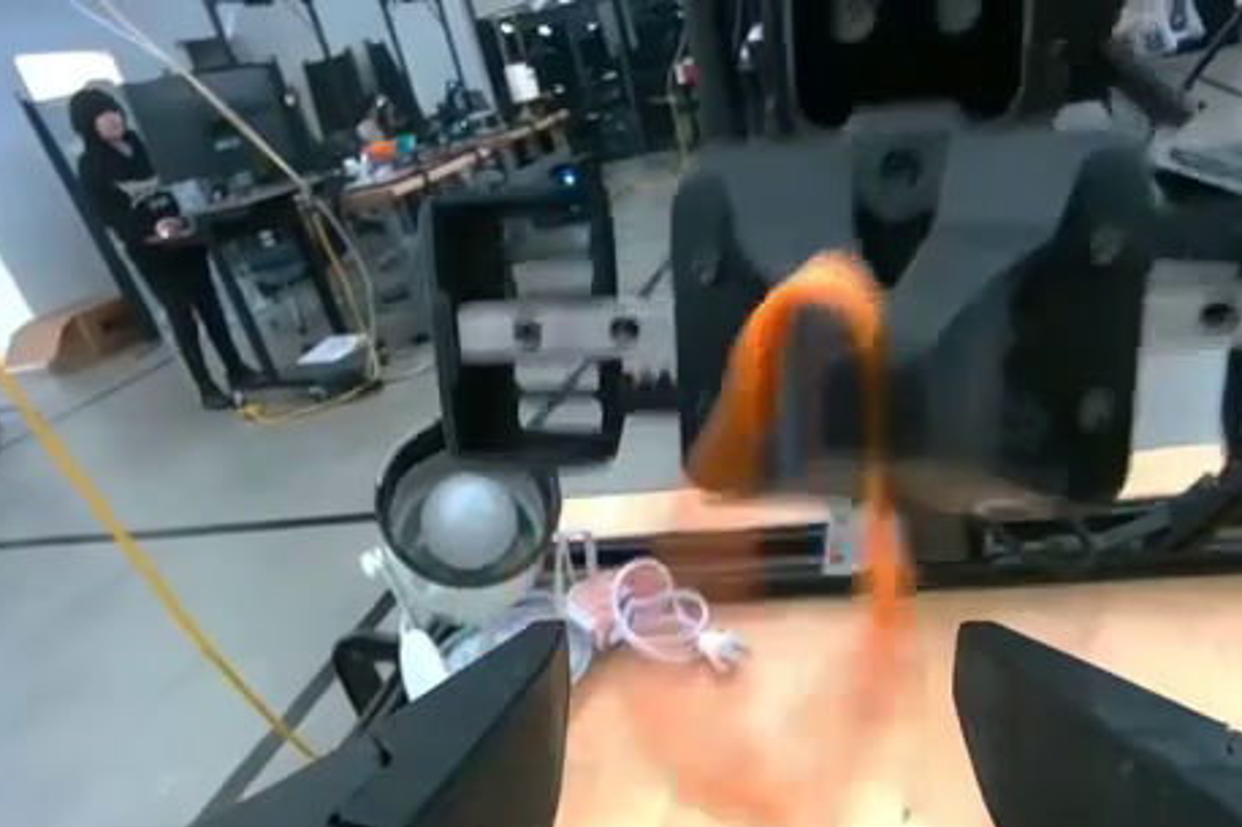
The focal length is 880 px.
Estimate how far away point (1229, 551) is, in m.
0.546
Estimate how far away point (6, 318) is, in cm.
518.0
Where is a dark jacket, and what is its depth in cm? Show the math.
Location: (126, 193)
Edge pixels: (84, 196), (147, 159)
Size in pixels = √((147 − 84)² + (196 − 159)²) = 73 px
Physical size ≈ 32.8 cm
Distance from the camera = focal length × physical size / size in pixels = 880 × 32.8 / 73 = 395.4 cm
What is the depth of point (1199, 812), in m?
0.064
